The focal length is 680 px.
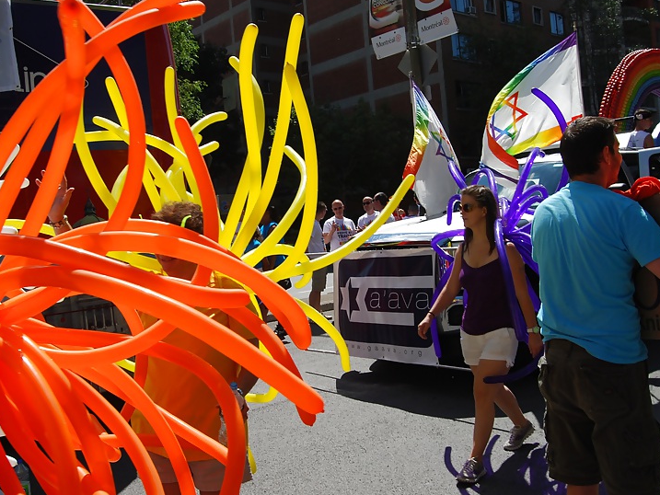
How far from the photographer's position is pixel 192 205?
2.57m

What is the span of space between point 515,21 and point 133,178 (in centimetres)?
4060

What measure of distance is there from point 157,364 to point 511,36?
34501 mm

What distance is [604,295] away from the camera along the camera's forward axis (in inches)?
104

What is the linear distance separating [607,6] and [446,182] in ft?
113

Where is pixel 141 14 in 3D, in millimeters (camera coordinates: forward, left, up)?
(1265, 353, 437)

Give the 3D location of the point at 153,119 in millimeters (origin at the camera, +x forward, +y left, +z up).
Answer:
(6006, 1566, 1138)

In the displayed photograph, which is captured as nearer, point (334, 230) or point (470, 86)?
point (334, 230)

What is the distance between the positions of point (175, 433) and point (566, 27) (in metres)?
43.7

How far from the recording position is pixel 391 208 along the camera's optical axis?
2.60 meters

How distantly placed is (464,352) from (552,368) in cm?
158

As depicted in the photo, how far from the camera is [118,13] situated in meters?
5.90

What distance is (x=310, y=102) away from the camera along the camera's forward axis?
39.7m

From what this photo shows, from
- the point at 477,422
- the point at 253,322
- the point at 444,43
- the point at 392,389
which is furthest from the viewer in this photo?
the point at 444,43

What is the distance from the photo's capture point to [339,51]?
3956 cm

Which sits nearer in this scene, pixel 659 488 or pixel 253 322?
pixel 253 322

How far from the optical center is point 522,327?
431 centimetres

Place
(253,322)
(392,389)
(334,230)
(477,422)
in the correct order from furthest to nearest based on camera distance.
1. (334,230)
2. (392,389)
3. (477,422)
4. (253,322)

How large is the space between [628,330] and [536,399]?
3.32 m

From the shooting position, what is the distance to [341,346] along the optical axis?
9.99 ft

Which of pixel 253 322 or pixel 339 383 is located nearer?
pixel 253 322

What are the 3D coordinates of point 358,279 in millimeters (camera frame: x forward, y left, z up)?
(6631, -276, -307)

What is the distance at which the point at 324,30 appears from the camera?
4037 centimetres
